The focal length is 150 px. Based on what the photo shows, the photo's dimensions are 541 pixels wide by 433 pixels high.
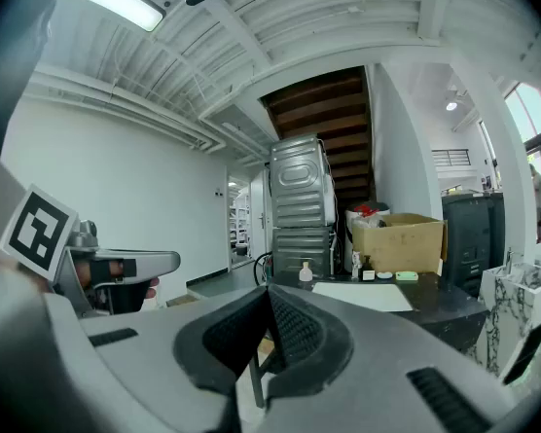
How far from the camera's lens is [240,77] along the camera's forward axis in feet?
4.209

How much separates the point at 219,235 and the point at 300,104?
8.006ft

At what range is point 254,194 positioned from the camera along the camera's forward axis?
3315 millimetres

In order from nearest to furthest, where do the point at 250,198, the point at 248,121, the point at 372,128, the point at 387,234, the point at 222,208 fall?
the point at 387,234
the point at 372,128
the point at 248,121
the point at 222,208
the point at 250,198

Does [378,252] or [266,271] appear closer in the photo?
[378,252]

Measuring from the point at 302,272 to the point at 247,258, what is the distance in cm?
317.4

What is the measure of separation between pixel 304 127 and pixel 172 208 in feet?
7.172

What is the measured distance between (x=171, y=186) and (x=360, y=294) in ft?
7.750

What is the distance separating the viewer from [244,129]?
7.788ft

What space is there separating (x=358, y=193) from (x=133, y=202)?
11.559ft

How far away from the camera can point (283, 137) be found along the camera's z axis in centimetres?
200.1

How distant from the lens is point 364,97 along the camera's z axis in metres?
1.268

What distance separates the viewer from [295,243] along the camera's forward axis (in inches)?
49.10

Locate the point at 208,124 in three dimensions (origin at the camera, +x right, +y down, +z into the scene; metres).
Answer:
(-0.840, -1.257, 1.704)

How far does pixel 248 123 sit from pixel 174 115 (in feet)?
3.907

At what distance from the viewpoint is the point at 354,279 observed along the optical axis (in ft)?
2.437

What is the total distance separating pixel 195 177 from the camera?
2196 millimetres

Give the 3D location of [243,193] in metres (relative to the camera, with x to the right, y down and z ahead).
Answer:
(-0.743, -0.648, 4.000)

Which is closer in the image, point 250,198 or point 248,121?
point 248,121

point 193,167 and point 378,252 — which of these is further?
point 193,167

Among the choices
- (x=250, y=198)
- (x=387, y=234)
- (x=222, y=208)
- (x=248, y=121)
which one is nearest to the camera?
(x=387, y=234)

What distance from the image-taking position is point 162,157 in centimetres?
171.3

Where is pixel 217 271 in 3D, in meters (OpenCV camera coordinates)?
(-0.947, 0.999, 2.463)
